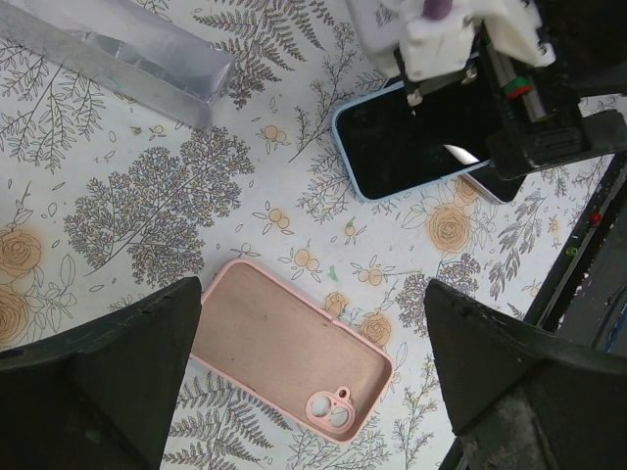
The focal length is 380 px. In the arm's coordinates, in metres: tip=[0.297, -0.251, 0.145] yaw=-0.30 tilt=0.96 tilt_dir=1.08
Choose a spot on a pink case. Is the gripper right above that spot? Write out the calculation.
Pink case: at (265, 337)
Where the gripper would land: (265, 277)
Offset right in the image ≈ 0.002 m
Offset up in the image ≈ -0.042 m
Image right, in the arm's axes = (cos(yaw), sin(yaw)) = (cos(-0.30), sin(-0.30)) = (0.955, -0.296)
Image up, in the arm's axes = (-sin(yaw), cos(yaw)) = (0.296, 0.955)
Move = offset right × image right + offset up × image up = 0.002 × (0.955, -0.296) + (-0.042) × (0.296, 0.955) = (-0.011, -0.041) m
New position = tip + move = (0.297, -0.251) + (-0.011, -0.041) = (0.286, -0.292) m
Length of the move = √((-0.011)² + (-0.041)²) = 0.042 m
Lined up (within 0.02 m)? 0.042 ≥ 0.02, so no
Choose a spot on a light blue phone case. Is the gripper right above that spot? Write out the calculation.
Light blue phone case: at (343, 108)
Where the gripper would land: (265, 277)
Offset right in the image ≈ 0.053 m
Offset up in the image ≈ 0.123 m
Image right, in the arm's axes = (cos(yaw), sin(yaw)) = (cos(-0.30), sin(-0.30)) = (0.955, -0.296)
Image up, in the arm's axes = (-sin(yaw), cos(yaw)) = (0.296, 0.955)
Move = offset right × image right + offset up × image up = 0.053 × (0.955, -0.296) + 0.123 × (0.296, 0.955) = (0.087, 0.102) m
New position = tip + move = (0.297, -0.251) + (0.087, 0.102) = (0.384, -0.149) m
Length of the move = √(0.087² + 0.102²) = 0.134 m
Lined up (within 0.02 m)? 0.134 ≥ 0.02, so no
